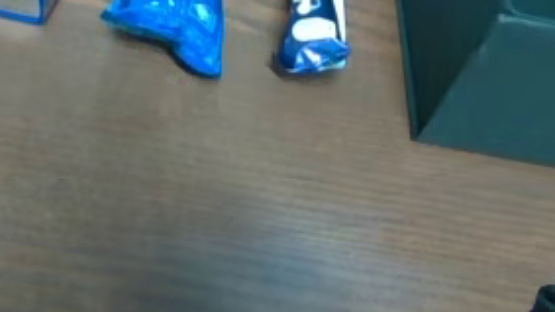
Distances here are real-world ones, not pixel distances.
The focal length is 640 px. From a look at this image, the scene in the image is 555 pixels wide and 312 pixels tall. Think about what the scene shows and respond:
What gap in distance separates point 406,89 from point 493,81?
56 mm

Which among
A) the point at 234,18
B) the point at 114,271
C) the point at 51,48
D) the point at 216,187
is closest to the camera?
the point at 114,271

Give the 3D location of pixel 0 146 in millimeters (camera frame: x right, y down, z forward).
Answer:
(-108, -4, 242)

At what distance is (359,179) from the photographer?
0.273 m

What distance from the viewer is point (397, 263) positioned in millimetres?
254

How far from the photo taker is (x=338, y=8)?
297 millimetres

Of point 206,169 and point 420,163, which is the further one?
point 420,163

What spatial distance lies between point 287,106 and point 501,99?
0.293ft

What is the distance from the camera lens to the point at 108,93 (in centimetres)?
26.9

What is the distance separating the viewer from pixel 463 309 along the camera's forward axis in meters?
0.249

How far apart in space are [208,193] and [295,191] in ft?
0.116

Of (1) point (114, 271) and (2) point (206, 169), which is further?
(2) point (206, 169)

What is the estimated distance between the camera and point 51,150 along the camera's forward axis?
247mm

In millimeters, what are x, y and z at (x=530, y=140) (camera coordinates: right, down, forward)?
(110, -8, 287)

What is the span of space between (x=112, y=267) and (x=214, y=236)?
0.039 meters

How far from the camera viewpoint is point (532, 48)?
243mm

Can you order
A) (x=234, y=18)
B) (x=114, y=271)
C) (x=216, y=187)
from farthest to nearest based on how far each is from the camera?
1. (x=234, y=18)
2. (x=216, y=187)
3. (x=114, y=271)

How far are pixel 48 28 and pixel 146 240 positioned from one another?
0.115m

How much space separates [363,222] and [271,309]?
54mm

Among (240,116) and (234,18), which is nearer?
(240,116)

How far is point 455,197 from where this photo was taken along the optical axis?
279 mm

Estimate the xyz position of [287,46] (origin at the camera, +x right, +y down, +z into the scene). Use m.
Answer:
(0.004, -0.049, 0.281)

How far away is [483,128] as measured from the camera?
0.928 ft
